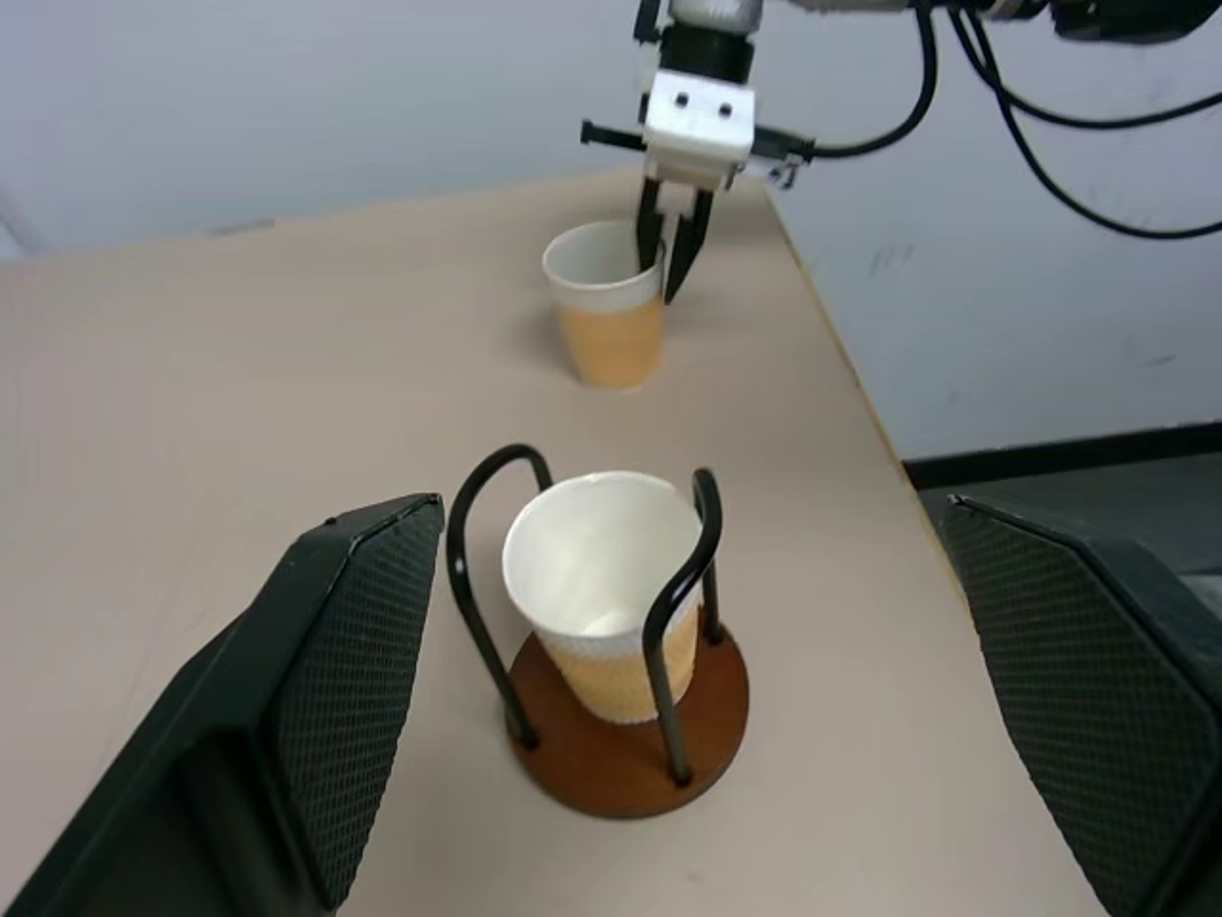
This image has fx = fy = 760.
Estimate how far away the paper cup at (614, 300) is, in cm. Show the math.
Real size ≈ 10.1 cm
Edges: (591, 225), (641, 383)
Apparent size = sqrt((641 - 591)^2 + (383 - 225)^2) = 166 px
Distance = focal length * real size / apparent size = 760 * 10.1 / 166 = 46.2 cm
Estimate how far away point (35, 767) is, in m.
0.35
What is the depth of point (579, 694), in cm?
30.6
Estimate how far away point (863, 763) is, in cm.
30.3
